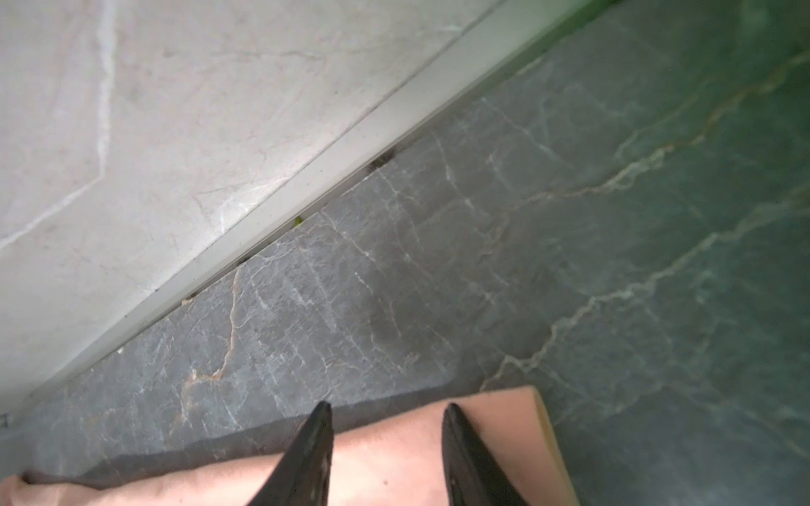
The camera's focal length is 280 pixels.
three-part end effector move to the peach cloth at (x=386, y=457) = 0.000 m to the right, 0.025 m down, 0.001 m forward.
